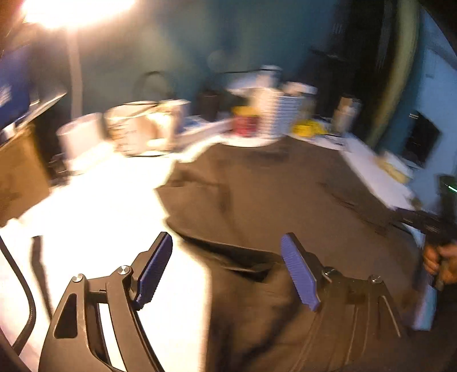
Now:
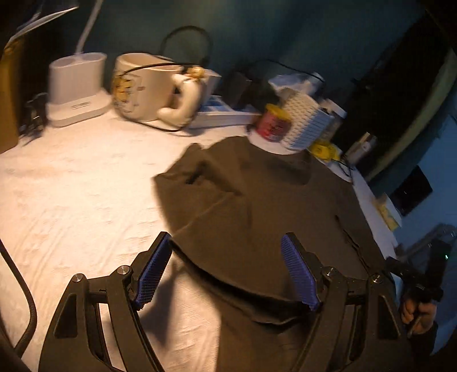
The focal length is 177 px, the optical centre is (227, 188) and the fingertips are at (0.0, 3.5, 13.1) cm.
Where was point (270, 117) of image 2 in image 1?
[241, 118]
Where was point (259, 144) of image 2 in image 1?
[237, 143]
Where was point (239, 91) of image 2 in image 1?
[209, 106]
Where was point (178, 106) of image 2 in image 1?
[163, 135]
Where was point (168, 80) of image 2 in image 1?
[148, 120]
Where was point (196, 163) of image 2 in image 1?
[180, 172]
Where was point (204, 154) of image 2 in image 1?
[183, 165]
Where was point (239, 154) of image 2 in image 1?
[218, 157]
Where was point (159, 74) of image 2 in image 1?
[141, 117]
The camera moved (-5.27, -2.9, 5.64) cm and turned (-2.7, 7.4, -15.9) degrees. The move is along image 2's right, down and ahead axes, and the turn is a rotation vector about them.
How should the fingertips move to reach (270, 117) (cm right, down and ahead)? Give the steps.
Same point in image 1: (241, 118)
Lens distortion: small
With the camera's turn undone = (241, 118) rotated by (2.7, -7.4, 15.9) degrees = (238, 112)
Shift in x = 238 - 270 = -32 px
Pixels from centre = 238 - 227 = 11 px
Depth = (focal length * move right - pixels from centre * move ahead) / shift = (177 * (-5.27) - 11 * 5.64) / (-32) = (-932.79 - 62.04) / (-32) = -994.83 / (-32) = 31.1 cm
Right of the camera: about 8.3 cm
Down from the camera: about -13.7 cm
Offset = (right, down, depth) - fingertips = (8.3, -13.7, 31.1) - (0.0, 3.5, 13.1) = (8.3, -17.2, 18.0) cm
Between the fingers? no
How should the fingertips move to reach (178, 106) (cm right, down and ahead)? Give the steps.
Same point in image 1: (163, 135)
Lens distortion: noticeable, but triangulation still works here
With the camera's turn undone = (163, 135) rotated by (2.7, -7.4, 15.9) degrees = (154, 103)
Shift in x = 154 - 178 = -24 px
Pixels from centre = 154 - 227 = -73 px
Depth = (focal length * move right - pixels from centre * move ahead) / shift = (177 * (-5.27) - (-73) * 5.64) / (-24) = (-932.79 - (-411.72)) / (-24) = -521.07 / (-24) = 21.7 cm
Right of the camera: about -6.8 cm
Down from the camera: about -11.3 cm
Offset = (right, down, depth) - fingertips = (-6.8, -11.3, 21.7) - (0.0, 3.5, 13.1) = (-6.8, -14.8, 8.6) cm
Between the fingers? no
